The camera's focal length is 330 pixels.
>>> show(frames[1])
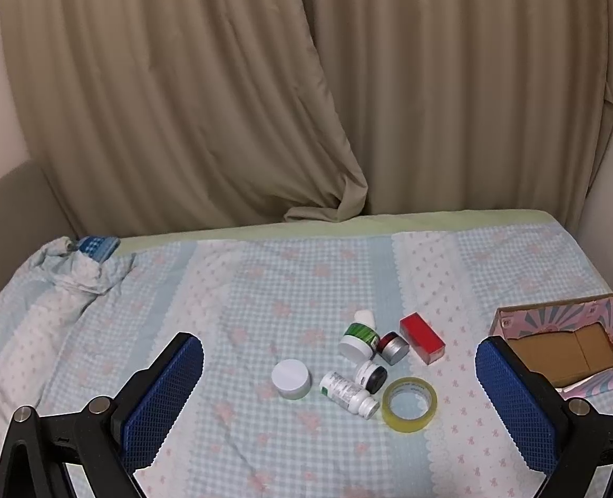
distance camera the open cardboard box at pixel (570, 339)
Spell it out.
Fifty centimetres
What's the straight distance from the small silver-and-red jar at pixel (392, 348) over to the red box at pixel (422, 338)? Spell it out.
Seven centimetres
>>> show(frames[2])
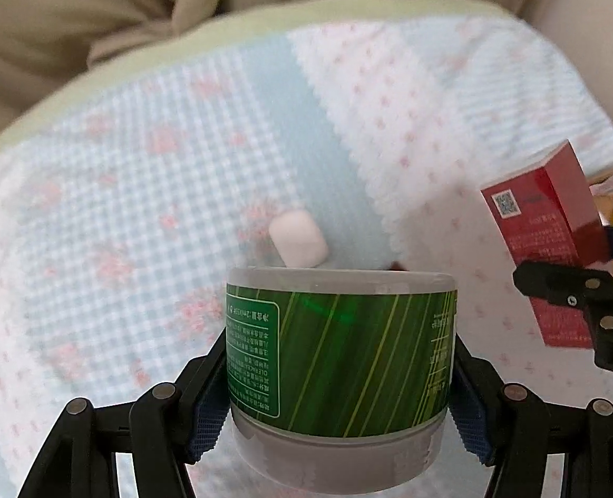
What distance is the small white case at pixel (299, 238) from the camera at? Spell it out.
Thirty centimetres
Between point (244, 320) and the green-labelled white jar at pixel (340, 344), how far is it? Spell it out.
Three centimetres
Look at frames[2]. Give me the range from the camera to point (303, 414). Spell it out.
Seven centimetres
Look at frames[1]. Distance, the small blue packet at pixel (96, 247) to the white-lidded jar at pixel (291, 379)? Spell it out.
One hundred centimetres
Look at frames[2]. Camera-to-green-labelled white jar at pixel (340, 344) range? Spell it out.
Seven centimetres
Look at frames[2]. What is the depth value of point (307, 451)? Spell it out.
Seven centimetres
